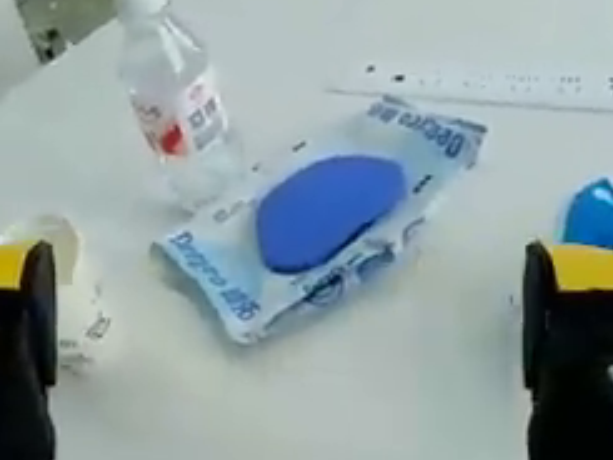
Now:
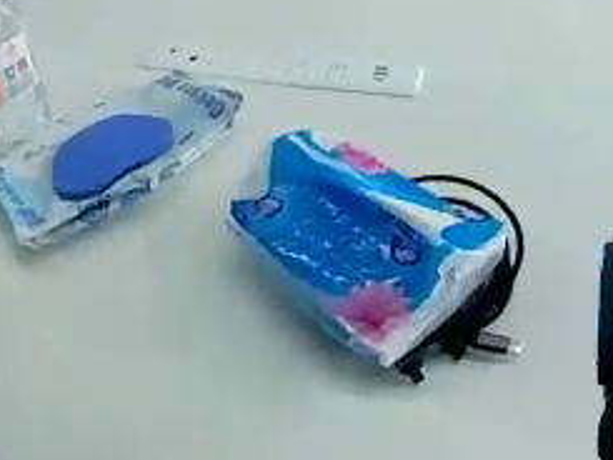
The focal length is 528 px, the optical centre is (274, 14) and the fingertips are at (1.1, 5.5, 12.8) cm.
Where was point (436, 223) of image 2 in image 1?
out of view
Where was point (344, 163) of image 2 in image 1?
out of view
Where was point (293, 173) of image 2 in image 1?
[599, 234]
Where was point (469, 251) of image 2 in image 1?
out of view
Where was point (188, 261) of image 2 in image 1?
[453, 341]
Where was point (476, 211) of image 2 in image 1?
out of view
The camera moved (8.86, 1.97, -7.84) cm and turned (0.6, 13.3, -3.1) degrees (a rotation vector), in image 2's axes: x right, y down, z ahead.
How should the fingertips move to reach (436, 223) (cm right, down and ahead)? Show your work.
In image 1: out of view, so can't triangulate
Depth by eye: about 24.4 cm
Right of the camera: about 8.2 cm
Down from the camera: about 10.6 cm
From the fingertips = (right, down, depth) - fingertips = (8.2, 10.6, 24.4) - (1.1, 5.5, 12.8) = (7.1, 5.1, 11.6) cm
Between the fingers? no
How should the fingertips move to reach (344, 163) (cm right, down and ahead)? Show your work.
In image 1: out of view, so can't triangulate
Depth by eye: about 29.7 cm
Right of the camera: about 4.1 cm
Down from the camera: about 8.7 cm
From the fingertips = (right, down, depth) - fingertips = (4.1, 8.7, 29.7) - (1.1, 5.5, 12.8) = (3.0, 3.2, 16.9) cm
Between the fingers? no
